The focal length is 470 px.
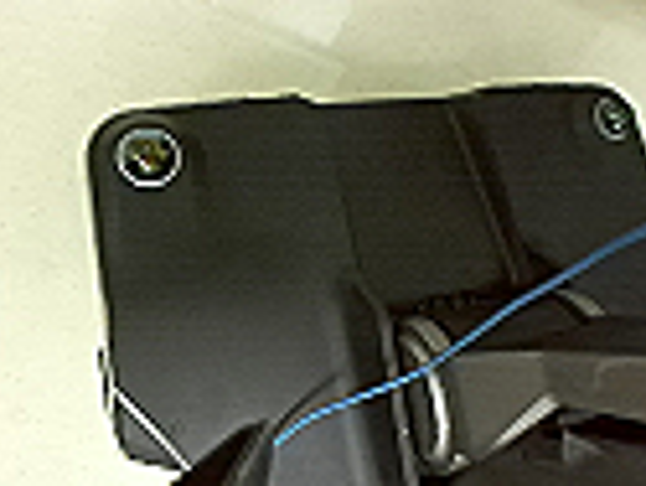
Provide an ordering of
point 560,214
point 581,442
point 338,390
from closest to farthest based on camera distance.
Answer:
1. point 581,442
2. point 338,390
3. point 560,214

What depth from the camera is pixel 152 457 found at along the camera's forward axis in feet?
1.264

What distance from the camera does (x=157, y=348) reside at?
1.301 feet

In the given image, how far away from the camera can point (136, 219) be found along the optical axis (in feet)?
1.357

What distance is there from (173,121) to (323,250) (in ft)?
0.594

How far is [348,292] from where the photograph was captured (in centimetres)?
42.7

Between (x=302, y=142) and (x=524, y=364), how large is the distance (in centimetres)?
28.7

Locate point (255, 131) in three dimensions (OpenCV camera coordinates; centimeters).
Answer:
(-6.4, -10.7, 45.4)

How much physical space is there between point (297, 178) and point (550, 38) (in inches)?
29.08

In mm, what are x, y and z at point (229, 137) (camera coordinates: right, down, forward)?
(-88, -101, 447)

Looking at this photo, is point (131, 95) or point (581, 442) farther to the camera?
point (131, 95)

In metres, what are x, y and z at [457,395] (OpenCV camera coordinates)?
(0.096, 0.110, 0.333)

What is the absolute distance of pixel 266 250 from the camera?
429mm

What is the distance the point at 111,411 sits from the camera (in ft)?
1.260

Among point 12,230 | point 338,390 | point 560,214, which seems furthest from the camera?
point 12,230

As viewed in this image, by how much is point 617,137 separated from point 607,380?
0.436 metres

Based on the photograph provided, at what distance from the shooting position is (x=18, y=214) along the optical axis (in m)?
0.652

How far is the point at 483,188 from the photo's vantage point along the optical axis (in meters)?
0.531

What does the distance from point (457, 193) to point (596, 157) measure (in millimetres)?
182

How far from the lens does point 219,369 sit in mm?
398

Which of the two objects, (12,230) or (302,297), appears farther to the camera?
(12,230)

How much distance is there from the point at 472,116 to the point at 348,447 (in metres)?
0.381

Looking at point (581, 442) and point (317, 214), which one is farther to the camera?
point (317, 214)
